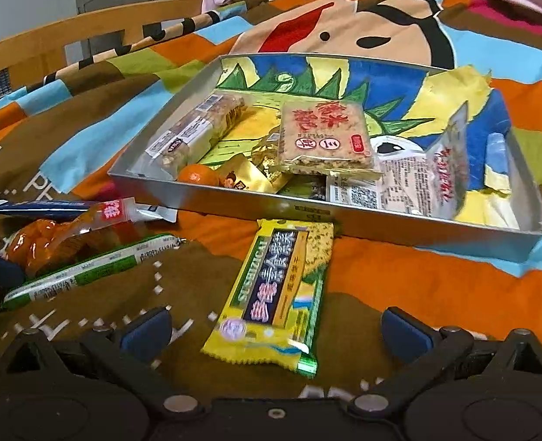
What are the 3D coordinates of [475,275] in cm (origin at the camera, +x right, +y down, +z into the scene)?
(12.9, 3.4, 17.5)

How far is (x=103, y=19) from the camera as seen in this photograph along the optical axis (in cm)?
50.2

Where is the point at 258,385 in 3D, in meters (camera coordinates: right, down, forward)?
(-0.006, 0.076, 0.137)

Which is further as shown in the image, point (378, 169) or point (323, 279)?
point (378, 169)

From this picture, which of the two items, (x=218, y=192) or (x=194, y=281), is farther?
(x=218, y=192)

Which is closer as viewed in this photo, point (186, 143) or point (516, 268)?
point (516, 268)

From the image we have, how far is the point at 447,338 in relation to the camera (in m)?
0.079

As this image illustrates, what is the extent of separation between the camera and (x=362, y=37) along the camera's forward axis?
384 mm

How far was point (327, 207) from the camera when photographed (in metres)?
0.208

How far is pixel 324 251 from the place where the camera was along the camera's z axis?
0.635ft

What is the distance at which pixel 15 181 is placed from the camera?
9.45 inches

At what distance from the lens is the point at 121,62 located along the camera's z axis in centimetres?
37.5

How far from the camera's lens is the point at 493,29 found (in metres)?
0.335

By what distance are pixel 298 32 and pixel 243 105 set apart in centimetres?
18.7

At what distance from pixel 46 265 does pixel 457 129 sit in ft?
1.038

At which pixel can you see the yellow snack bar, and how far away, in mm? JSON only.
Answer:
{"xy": [280, 290], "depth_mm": 175}

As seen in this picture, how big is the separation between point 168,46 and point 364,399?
20.32 inches

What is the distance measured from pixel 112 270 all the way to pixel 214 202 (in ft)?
0.292
